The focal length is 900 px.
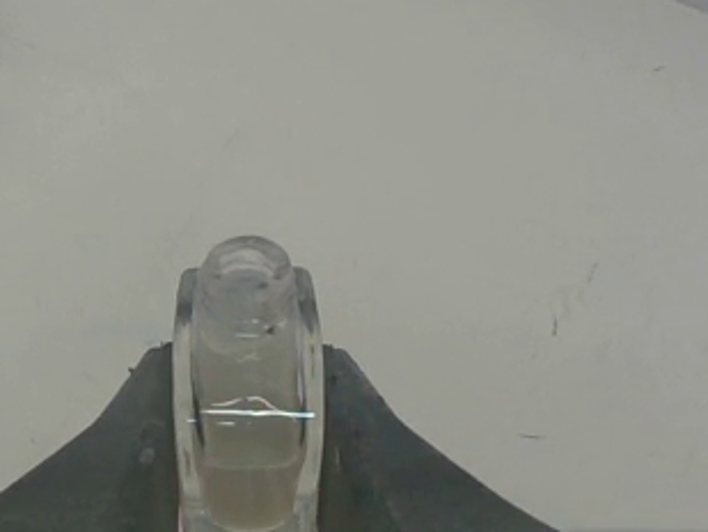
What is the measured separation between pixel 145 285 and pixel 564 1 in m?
0.36

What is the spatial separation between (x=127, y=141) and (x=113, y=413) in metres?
0.45

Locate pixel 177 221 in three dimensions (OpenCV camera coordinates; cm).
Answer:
(-10.3, -2.6, 51.1)

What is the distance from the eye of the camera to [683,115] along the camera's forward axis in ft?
1.98

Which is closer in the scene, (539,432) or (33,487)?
(33,487)

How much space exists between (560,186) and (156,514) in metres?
0.49

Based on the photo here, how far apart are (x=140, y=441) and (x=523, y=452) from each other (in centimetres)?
39.8

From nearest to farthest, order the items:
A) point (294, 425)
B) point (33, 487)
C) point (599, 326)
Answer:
point (33, 487) → point (294, 425) → point (599, 326)

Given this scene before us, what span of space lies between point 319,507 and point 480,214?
1.424 feet

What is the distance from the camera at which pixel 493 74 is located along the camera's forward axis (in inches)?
23.57

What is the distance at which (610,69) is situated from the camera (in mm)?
614

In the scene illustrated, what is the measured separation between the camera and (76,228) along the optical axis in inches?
19.67

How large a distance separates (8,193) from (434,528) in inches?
18.84

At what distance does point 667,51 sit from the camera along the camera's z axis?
629 mm

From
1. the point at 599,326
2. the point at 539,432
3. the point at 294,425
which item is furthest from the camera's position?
the point at 599,326

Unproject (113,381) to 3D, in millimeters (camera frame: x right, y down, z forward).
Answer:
(-127, 61, 459)

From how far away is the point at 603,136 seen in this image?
1.924 feet

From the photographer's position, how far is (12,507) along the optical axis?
81 millimetres

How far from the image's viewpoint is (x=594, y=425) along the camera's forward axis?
0.49m

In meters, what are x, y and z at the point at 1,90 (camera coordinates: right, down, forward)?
(-0.221, -0.110, 0.538)

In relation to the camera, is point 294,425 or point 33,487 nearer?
point 33,487

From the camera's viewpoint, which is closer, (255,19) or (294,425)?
(294,425)

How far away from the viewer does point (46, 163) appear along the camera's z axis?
20.36 inches
